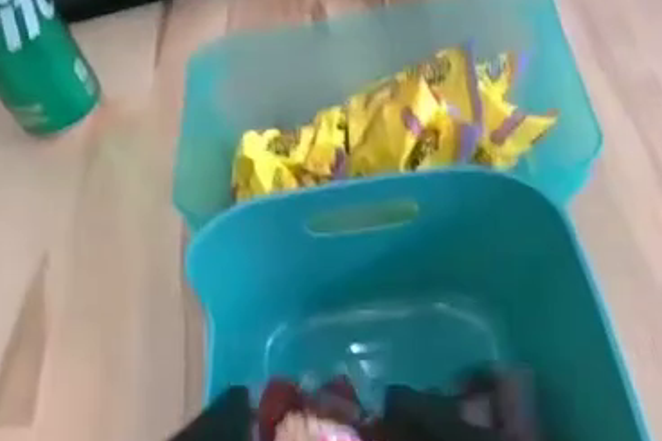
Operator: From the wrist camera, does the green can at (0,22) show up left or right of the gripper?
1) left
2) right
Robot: 1
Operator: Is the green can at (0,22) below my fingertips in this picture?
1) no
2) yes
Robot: 1
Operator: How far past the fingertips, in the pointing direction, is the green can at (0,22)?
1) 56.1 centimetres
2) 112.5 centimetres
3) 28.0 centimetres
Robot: 3
